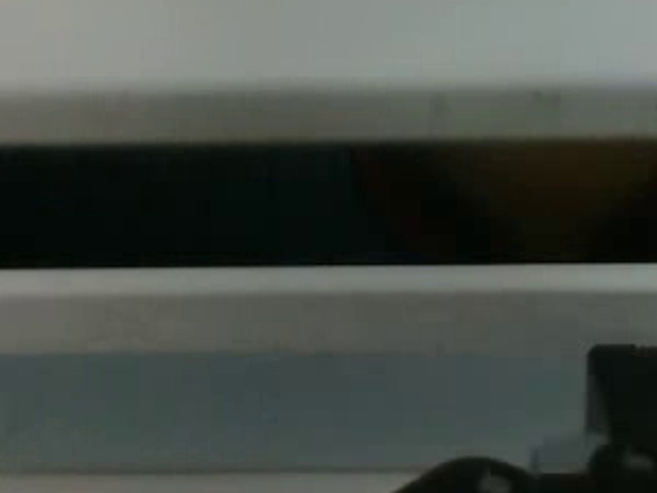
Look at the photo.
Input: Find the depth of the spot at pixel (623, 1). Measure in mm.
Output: 188 mm
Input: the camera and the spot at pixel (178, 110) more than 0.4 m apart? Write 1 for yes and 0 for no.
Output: 0
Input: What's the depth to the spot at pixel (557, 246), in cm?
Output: 41.4 cm
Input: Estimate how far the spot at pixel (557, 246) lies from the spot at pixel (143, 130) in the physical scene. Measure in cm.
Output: 23.6 cm
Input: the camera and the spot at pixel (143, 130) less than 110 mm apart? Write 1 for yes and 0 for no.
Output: 0
